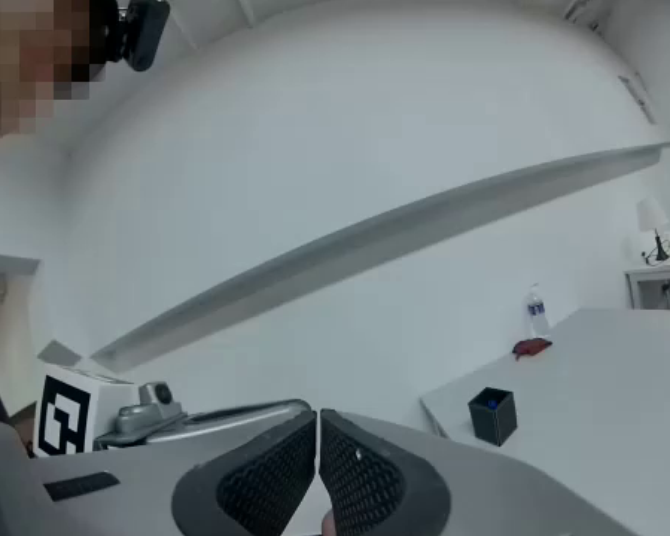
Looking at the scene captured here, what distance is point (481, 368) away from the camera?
2.574 ft

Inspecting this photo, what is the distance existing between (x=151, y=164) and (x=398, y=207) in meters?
0.996

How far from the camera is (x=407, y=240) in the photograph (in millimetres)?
835

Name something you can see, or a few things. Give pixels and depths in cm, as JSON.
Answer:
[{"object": "pen holder", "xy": [493, 414], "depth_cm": 38.1}]

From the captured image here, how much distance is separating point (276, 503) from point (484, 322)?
977 millimetres

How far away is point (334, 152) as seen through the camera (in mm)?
730

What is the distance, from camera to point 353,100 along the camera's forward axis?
0.761 meters

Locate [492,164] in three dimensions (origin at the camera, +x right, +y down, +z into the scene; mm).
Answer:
(572, -388, 726)

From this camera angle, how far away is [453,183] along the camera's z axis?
2.351 feet

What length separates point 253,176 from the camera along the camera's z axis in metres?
0.726

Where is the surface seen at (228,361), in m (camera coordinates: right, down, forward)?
(-0.427, 0.370, 0.791)

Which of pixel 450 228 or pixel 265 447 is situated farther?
pixel 450 228

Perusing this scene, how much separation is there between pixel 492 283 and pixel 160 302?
129.0cm

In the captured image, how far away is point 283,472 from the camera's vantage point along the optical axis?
0.066m

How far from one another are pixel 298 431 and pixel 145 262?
0.959 m

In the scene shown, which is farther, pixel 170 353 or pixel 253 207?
pixel 170 353

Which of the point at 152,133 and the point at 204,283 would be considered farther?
the point at 152,133

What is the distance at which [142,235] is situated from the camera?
71.5 cm
